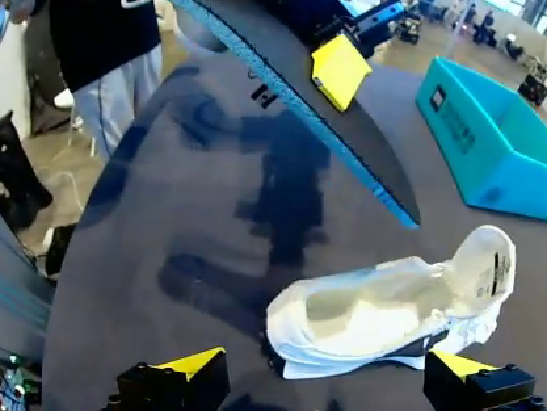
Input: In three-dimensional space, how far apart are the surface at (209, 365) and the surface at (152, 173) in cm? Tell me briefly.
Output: 39.1 centimeters
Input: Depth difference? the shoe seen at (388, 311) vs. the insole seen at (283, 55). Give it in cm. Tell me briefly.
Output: 16.3 centimeters farther.
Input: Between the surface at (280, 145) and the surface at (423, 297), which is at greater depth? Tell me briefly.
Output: the surface at (280, 145)
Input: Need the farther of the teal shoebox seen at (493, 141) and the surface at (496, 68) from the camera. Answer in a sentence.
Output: The surface at (496, 68) is further.
